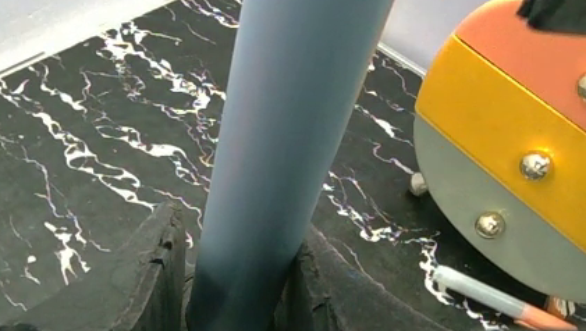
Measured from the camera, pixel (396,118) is 26.1 in away.
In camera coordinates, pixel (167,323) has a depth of 3.8 in.
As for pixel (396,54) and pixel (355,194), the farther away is pixel (396,54).
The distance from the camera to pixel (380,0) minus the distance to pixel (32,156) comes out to -17.6 in.
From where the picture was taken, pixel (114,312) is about 3.1 in away.
